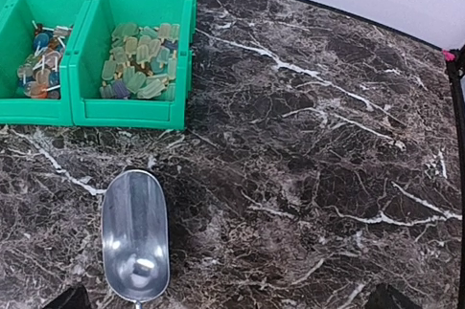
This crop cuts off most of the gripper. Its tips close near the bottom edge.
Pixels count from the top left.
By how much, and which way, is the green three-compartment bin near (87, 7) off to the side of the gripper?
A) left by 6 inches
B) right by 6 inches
A
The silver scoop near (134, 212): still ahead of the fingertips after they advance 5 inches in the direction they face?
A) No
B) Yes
B
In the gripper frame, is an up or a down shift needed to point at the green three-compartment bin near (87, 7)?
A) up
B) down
A
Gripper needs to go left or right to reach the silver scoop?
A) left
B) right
A
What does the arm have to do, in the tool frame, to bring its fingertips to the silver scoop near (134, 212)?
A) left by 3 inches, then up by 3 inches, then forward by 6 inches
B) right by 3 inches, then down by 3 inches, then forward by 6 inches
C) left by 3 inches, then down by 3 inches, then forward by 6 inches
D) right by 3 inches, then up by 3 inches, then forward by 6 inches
C
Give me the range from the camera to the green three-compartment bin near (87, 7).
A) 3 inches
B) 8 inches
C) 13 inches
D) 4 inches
C
